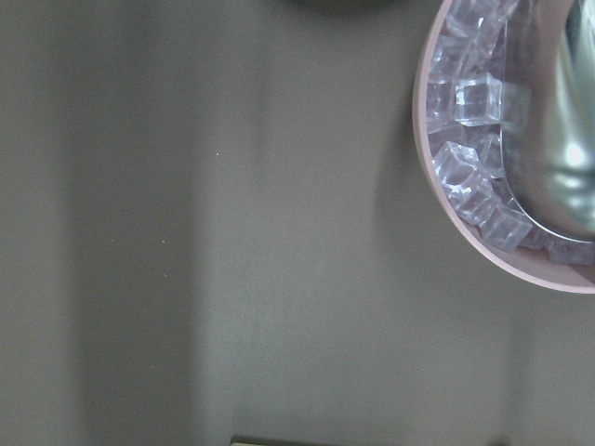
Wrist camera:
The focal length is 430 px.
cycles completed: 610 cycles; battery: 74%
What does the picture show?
A round pink container holding clear cubes and a shiny metal object sits on a plain grey surface, with dark objects partly visible at the edges.

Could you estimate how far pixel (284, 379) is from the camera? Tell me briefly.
Pixel (284, 379) has a depth from the camera of 336 millimeters.

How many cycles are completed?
610 cycles have been completed.

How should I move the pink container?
Keep it upright and move it slowly so the contents don't spill.

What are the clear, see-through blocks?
Ice cubes, real or plastic

